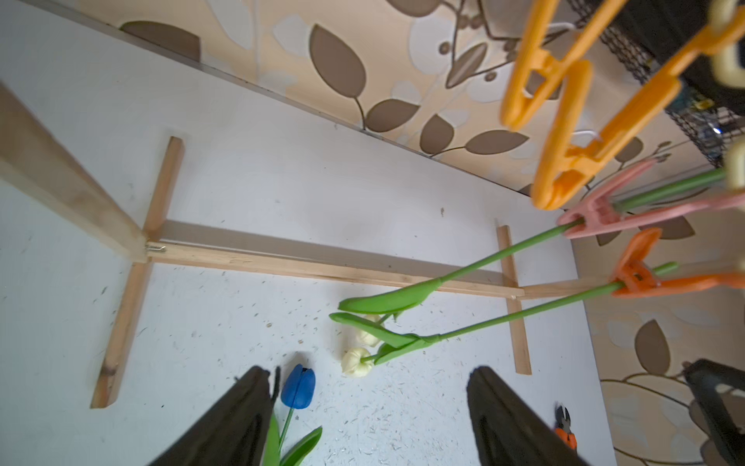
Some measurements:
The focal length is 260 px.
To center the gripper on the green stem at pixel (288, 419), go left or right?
left
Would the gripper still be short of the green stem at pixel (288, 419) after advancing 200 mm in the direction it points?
No.
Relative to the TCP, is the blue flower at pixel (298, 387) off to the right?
No.
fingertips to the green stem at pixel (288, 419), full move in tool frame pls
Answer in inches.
left 4, then down 9, then forward 5
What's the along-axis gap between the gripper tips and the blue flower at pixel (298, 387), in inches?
5
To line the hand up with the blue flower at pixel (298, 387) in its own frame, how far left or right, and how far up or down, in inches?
left 3, then down 8
